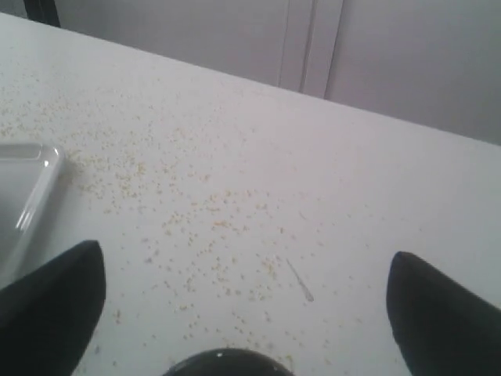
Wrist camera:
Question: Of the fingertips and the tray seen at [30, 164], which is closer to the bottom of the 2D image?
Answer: The fingertips.

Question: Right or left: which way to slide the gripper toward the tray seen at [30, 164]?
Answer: Left.

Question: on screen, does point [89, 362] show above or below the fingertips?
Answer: Below.

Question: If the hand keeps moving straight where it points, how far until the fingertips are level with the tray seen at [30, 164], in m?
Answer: 0.241 metres.

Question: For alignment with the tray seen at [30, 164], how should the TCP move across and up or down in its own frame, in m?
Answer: Left: 0.201 metres, down: 0.045 metres.

